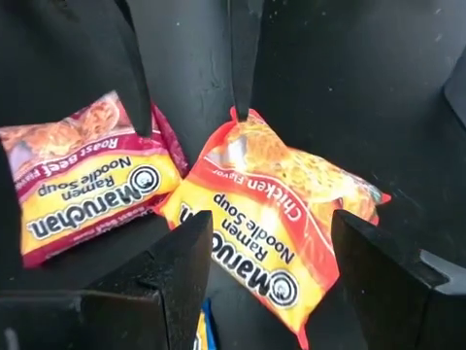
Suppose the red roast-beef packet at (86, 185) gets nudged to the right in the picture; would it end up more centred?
yes
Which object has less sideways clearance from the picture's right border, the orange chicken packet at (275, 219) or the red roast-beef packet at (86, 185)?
the orange chicken packet
